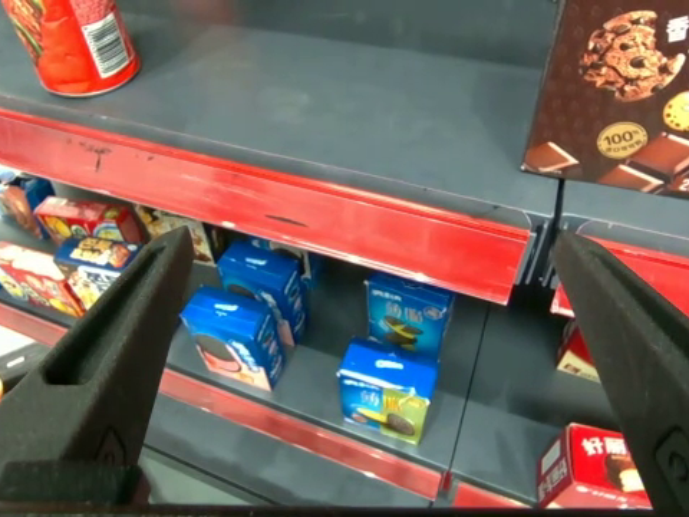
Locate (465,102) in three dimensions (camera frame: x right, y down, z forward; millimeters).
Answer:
(74, -96, 292)

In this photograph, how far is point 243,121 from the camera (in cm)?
29.2

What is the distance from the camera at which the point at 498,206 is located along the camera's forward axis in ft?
0.769

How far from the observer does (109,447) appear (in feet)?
0.257

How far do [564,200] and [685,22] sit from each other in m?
0.082

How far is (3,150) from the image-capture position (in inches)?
12.78

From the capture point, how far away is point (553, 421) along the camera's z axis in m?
0.558

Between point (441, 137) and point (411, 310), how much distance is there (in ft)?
0.966

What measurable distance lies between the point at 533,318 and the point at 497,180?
0.449 metres

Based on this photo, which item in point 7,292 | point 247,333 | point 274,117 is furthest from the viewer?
point 7,292

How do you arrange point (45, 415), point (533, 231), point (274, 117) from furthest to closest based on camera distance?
point (274, 117) > point (533, 231) > point (45, 415)

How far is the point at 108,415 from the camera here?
0.078m

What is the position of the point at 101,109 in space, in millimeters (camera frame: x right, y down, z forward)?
(-157, -96, 304)

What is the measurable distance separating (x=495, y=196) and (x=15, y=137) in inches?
12.14

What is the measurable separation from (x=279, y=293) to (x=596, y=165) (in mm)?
373

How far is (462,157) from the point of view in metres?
0.258

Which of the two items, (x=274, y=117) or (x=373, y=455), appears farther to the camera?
(x=373, y=455)

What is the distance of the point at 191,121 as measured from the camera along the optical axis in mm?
294

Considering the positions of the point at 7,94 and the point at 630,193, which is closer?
the point at 630,193

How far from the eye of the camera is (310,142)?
0.274m

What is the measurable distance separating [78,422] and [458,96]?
0.282 metres

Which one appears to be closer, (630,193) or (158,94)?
(630,193)

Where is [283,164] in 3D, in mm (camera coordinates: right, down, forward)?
(-34, -53, 265)
